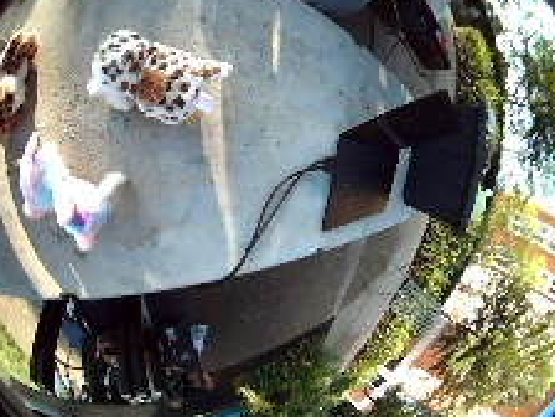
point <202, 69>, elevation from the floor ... 7.9 centimetres
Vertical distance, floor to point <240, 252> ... 0.0 centimetres
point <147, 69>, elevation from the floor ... 7.6 centimetres
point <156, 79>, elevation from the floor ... 9.8 centimetres
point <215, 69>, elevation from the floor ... 8.3 centimetres
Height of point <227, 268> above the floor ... 0.0 centimetres
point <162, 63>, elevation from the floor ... 7.6 centimetres
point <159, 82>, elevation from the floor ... 10.1 centimetres
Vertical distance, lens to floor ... 29.3 centimetres
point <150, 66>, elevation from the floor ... 7.4 centimetres
